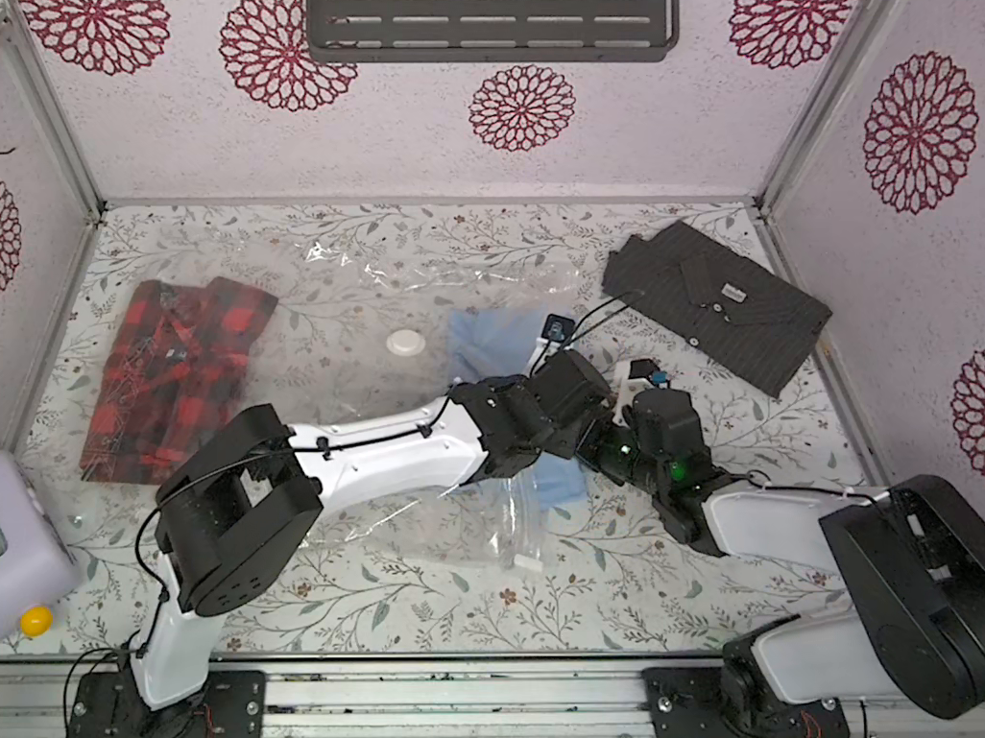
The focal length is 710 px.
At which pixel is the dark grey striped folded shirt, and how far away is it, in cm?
(702, 290), 109.5 cm
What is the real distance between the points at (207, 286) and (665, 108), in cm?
77.8
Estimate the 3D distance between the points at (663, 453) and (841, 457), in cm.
39.0
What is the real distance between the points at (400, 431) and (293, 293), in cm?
58.0
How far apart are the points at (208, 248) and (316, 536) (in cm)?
51.7
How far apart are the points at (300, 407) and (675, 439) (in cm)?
49.9
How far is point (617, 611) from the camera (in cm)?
82.1
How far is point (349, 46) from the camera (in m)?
1.050
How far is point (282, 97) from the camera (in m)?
1.120
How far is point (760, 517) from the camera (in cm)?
60.0
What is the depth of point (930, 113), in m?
0.915
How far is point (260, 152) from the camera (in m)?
1.200
